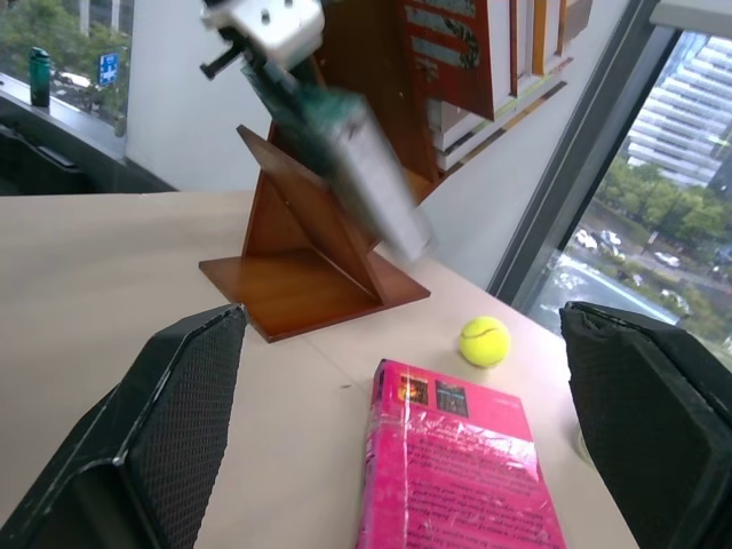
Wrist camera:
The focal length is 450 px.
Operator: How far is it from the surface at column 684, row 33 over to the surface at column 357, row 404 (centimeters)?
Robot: 85.3 centimeters
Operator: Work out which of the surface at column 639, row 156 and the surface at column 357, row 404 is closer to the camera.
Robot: The surface at column 357, row 404
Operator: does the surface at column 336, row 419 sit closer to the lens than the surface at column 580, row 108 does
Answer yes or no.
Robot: Yes
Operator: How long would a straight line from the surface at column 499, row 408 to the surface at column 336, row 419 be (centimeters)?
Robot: 16.0 centimeters
